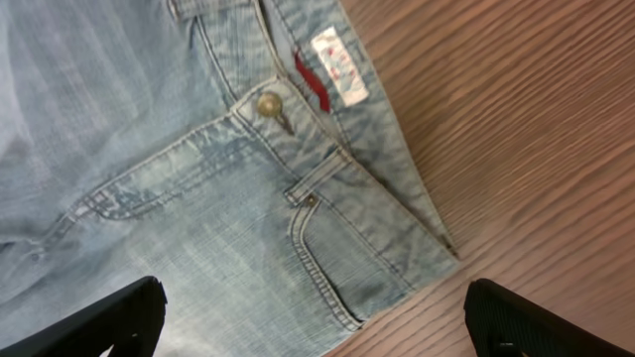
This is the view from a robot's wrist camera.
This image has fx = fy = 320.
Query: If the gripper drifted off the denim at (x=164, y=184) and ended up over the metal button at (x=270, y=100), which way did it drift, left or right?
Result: right
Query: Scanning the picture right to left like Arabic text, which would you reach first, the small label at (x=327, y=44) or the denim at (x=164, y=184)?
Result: the small label
